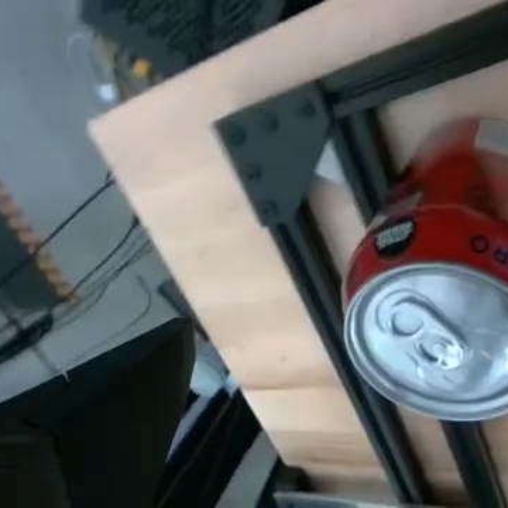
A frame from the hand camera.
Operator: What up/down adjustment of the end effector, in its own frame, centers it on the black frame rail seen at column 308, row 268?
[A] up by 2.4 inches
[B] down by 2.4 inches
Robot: B
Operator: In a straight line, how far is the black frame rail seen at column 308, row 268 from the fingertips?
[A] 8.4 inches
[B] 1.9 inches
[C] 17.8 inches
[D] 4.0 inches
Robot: A
